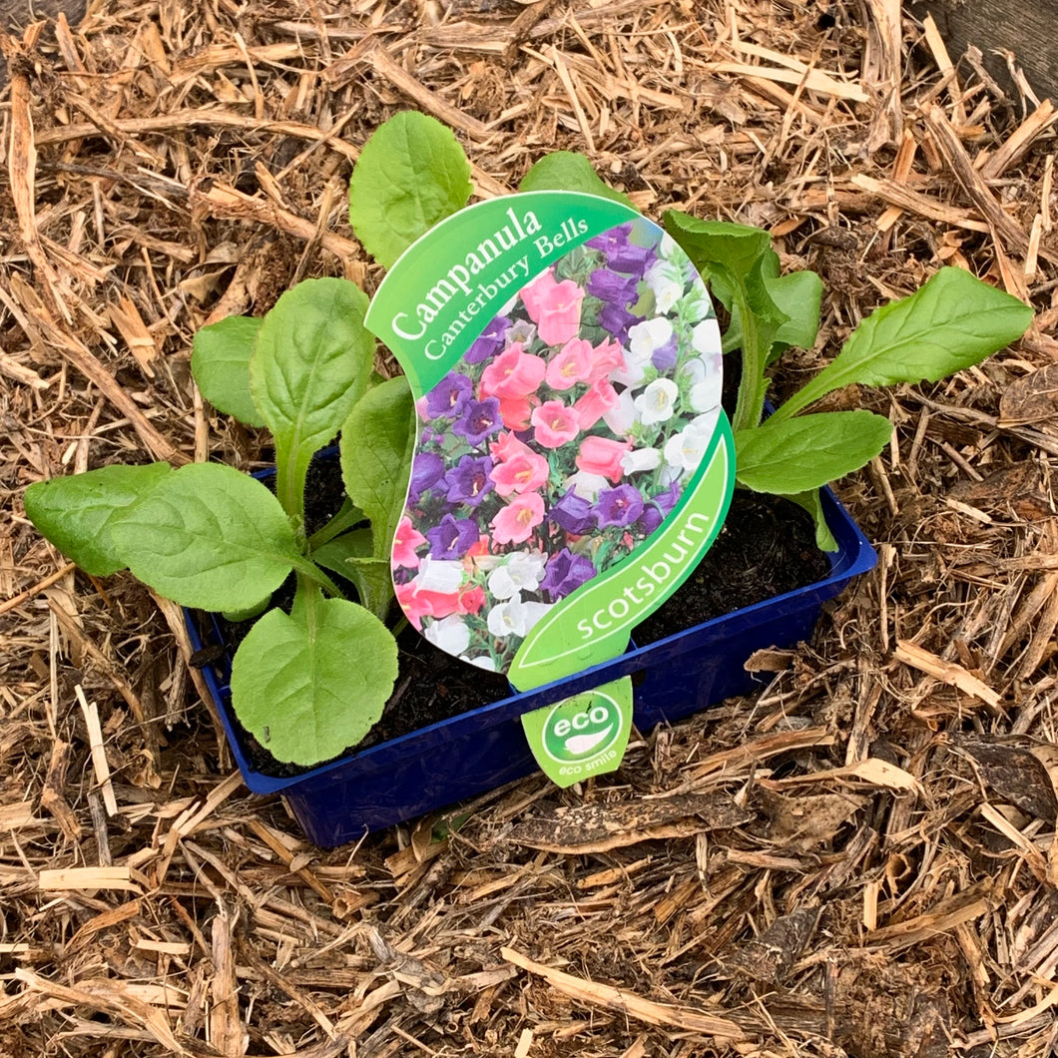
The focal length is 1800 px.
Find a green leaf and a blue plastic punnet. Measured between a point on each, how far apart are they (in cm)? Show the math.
Green leaf: pixel (922, 337), depth ≈ 37.2 cm
Blue plastic punnet: pixel (497, 727), depth ≈ 36.6 cm
Offset in the image plane ≈ 11.9 cm
Depth offset = 37.2 − 36.6 = 0.6 cm
Straight-line distance = √(offset in the image plane² + depth offset²) = √(11.9² + 0.6²) = 11.9 cm
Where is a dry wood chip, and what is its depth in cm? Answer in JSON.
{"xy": [627, 823], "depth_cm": 37.5}
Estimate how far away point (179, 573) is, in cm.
33.4
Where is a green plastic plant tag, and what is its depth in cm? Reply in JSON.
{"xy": [551, 441], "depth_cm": 34.3}
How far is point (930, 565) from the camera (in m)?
0.393
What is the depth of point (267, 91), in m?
0.445
